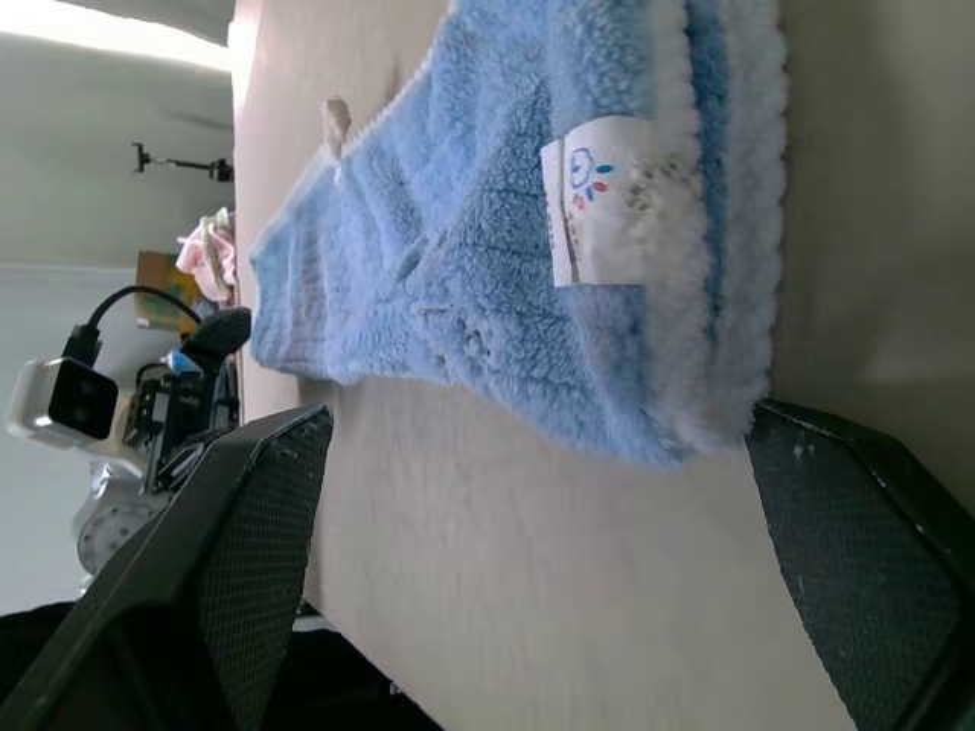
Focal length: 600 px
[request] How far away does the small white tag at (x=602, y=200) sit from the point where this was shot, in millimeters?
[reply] 86 mm
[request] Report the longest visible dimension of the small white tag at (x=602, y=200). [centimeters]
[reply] 2.4 cm
